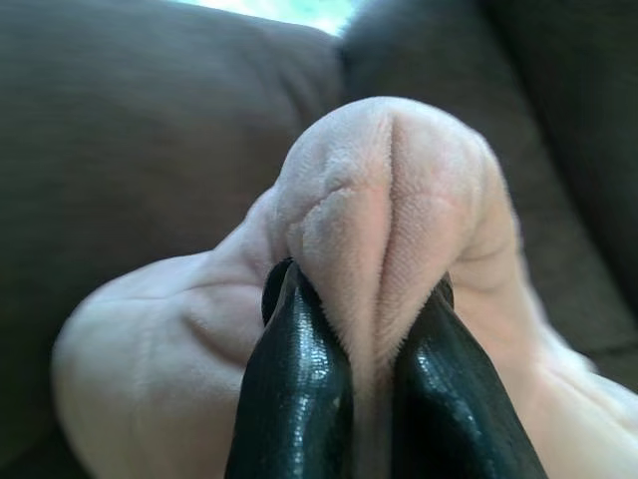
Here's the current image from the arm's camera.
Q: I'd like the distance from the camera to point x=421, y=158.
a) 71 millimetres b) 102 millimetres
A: a
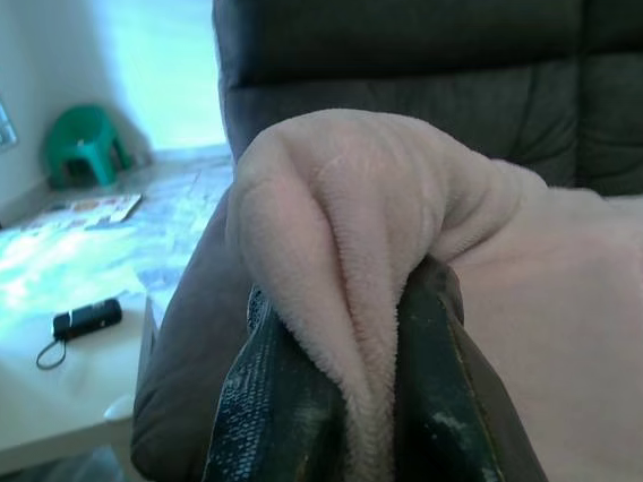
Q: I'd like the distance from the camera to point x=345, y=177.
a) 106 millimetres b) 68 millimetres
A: b
